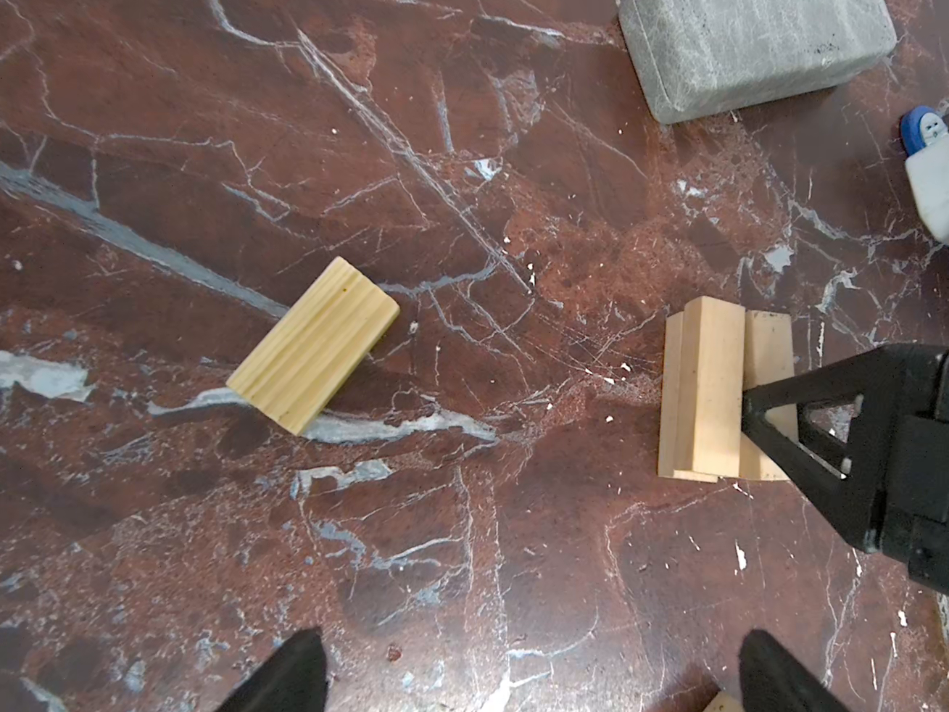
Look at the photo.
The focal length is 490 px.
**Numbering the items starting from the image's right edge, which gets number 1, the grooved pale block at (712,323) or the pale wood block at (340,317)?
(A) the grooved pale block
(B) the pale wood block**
A

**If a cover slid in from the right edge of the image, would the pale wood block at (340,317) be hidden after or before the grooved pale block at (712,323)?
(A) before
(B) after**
B

